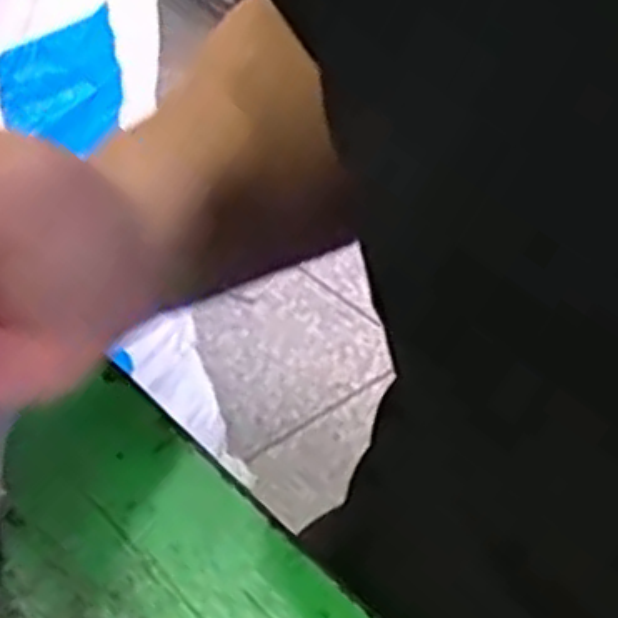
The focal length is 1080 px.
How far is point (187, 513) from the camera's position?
0.278 m

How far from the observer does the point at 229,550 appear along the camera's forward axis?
269 mm

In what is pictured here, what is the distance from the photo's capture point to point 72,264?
0.229 metres

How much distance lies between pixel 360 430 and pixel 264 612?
0.989m

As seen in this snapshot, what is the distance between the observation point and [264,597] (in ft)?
0.852

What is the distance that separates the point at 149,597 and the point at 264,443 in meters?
0.958

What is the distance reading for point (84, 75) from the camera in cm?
71.7

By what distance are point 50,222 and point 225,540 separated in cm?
10.0

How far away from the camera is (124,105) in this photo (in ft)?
2.566

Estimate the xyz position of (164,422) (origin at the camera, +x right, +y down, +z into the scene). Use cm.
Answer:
(-4.1, 3.2, 30.2)

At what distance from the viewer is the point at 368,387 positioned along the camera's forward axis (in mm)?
1299

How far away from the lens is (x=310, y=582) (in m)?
0.265

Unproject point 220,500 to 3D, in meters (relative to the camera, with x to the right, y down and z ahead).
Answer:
(-0.023, 0.050, 0.282)

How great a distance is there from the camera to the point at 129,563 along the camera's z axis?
264 mm

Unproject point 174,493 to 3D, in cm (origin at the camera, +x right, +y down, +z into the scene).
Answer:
(-3.6, 4.9, 28.4)

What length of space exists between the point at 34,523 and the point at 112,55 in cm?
52.5
